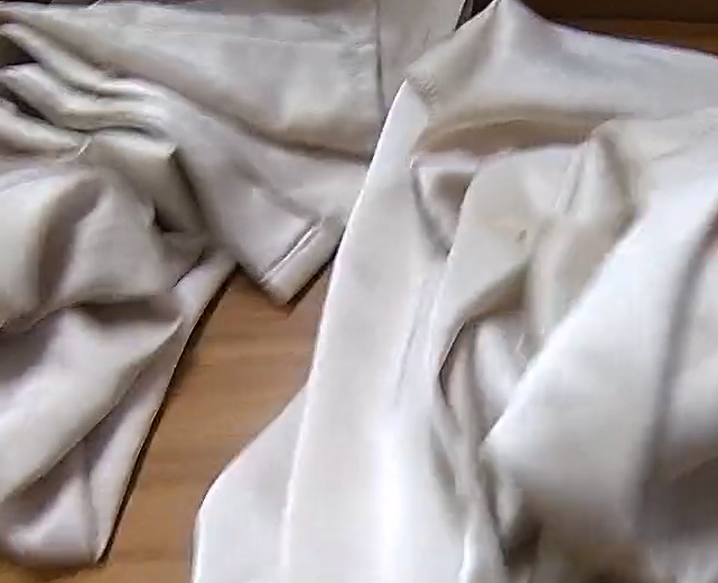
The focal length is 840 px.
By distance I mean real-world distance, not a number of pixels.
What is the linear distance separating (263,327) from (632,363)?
15.2cm

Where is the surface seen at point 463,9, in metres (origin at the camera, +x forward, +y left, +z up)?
(0.356, -0.039, 0.125)

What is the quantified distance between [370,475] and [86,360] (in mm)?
105

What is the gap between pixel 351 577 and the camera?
0.733 ft

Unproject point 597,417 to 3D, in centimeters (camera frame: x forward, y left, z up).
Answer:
(18.9, -5.5, -2.9)

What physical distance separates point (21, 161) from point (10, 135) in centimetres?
1.4

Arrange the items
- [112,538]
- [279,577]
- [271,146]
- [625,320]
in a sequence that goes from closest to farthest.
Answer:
[625,320], [279,577], [112,538], [271,146]

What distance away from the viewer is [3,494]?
25.4 centimetres

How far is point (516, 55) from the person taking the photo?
0.294 metres

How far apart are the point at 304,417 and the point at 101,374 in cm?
7.3

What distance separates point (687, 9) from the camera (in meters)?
0.384

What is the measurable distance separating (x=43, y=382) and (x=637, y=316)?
0.624ft

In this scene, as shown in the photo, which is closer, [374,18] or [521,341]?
[521,341]

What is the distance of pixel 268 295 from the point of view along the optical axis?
0.313 m

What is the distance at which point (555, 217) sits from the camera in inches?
9.66

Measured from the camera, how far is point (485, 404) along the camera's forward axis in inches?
9.06

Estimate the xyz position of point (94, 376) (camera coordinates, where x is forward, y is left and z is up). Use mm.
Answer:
(271, 88, -24)

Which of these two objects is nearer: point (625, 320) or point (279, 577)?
point (625, 320)

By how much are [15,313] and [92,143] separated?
0.225 feet

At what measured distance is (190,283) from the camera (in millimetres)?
307

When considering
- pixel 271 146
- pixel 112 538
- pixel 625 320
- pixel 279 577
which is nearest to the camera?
pixel 625 320

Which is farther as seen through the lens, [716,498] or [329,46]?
[329,46]

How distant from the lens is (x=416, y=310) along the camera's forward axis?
26.3 cm
